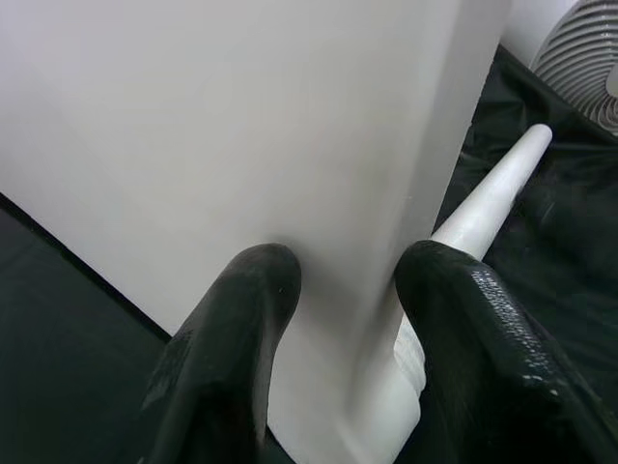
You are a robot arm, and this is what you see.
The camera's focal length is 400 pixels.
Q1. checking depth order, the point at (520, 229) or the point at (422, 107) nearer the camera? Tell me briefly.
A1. Should be the point at (422, 107).

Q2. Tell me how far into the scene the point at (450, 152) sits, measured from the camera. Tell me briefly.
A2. Approximately 8.5cm.

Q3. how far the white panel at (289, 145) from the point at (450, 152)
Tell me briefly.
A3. About 3.5cm apart.

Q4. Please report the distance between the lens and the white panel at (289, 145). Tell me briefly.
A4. 8.7cm, roughly.

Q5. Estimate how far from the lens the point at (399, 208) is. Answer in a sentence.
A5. Its depth is about 8.3cm.

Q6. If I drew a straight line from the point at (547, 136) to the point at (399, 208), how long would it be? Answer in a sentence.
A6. The distance is about 36.5cm.

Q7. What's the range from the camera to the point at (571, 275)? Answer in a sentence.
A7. The depth is 25.4cm.

